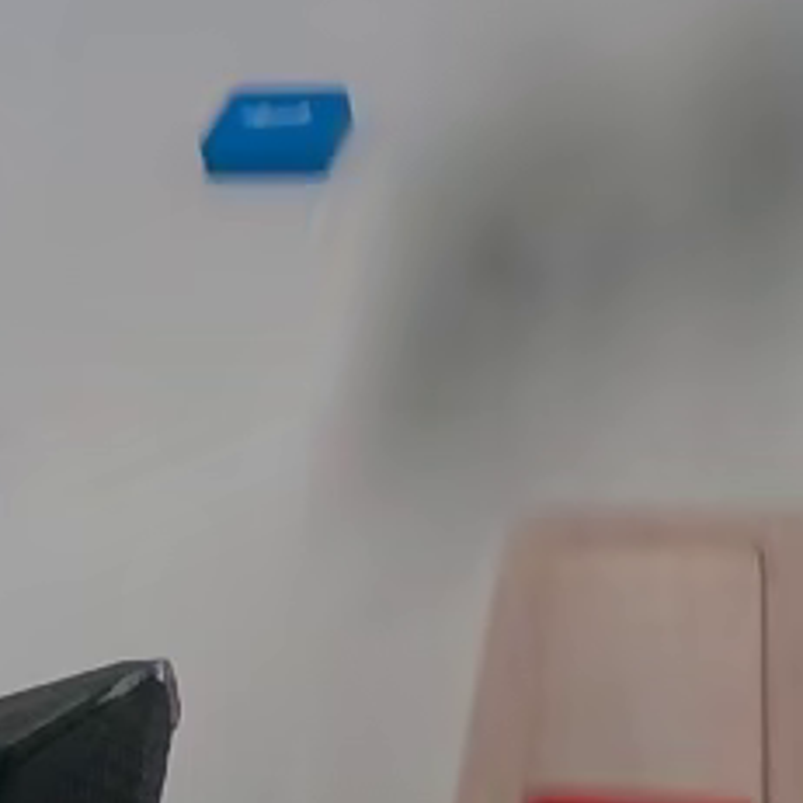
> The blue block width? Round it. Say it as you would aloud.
Three centimetres.
